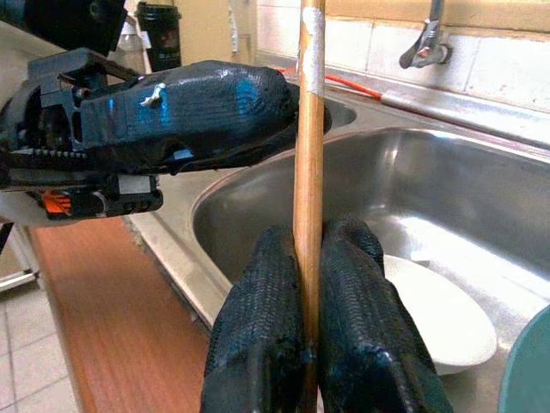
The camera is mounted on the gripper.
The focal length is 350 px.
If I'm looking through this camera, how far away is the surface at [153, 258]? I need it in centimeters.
The surface at [153, 258] has a depth from the camera of 25.7 centimeters.
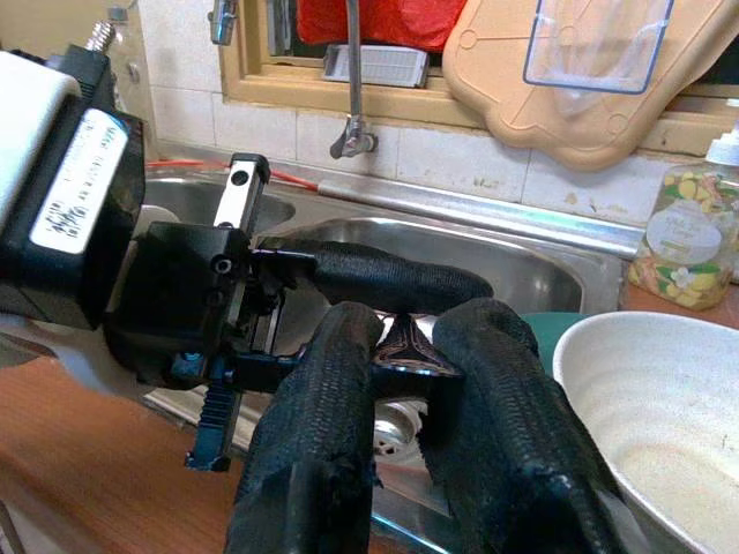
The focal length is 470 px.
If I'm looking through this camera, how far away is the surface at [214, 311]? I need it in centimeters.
The surface at [214, 311] has a depth from the camera of 13.4 centimeters.
